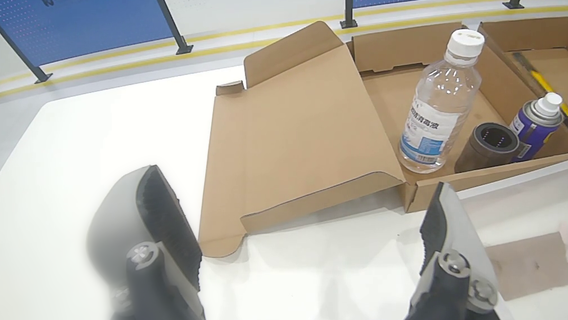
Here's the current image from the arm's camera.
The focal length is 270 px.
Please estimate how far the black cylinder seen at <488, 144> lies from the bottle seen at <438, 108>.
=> approx. 8.1 cm
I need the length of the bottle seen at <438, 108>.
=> approx. 18.2 cm
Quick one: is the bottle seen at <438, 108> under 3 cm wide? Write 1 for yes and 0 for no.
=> 0
